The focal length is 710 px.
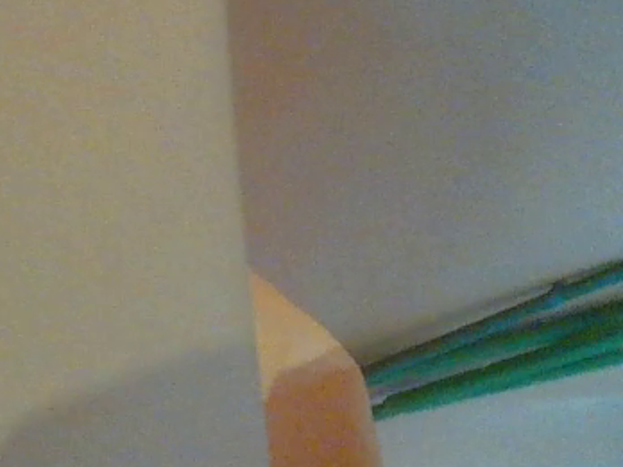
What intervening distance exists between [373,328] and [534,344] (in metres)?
0.050

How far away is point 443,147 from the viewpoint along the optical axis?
128 millimetres

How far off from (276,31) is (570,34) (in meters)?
0.046

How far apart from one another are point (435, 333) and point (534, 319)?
0.027 metres

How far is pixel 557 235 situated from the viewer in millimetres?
163

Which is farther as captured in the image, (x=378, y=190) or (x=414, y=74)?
(x=378, y=190)

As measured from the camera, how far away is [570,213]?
0.156 metres

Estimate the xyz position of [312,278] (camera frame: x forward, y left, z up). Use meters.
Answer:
(0.153, 0.000, -0.010)

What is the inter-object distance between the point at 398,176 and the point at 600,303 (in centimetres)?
9.2

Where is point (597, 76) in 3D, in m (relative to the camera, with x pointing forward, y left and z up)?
(0.123, -0.046, 0.026)

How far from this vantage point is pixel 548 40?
0.114 m

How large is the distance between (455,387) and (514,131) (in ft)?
0.320

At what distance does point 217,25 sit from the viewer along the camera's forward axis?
0.312 ft

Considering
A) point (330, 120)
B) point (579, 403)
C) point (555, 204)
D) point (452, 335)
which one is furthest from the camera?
point (579, 403)

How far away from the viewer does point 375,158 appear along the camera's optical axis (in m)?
0.126

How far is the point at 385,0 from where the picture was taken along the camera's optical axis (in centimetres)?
10.0

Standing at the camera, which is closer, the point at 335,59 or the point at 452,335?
the point at 335,59

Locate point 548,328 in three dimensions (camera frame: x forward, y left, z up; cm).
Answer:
(19.7, -6.2, -2.5)

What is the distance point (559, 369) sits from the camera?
8.12 inches

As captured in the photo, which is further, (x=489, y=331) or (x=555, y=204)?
(x=489, y=331)

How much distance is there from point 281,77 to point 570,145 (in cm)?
6.0

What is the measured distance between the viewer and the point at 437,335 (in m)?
0.191

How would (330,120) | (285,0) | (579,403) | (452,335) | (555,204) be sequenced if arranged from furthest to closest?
(579,403) > (452,335) > (555,204) > (330,120) > (285,0)
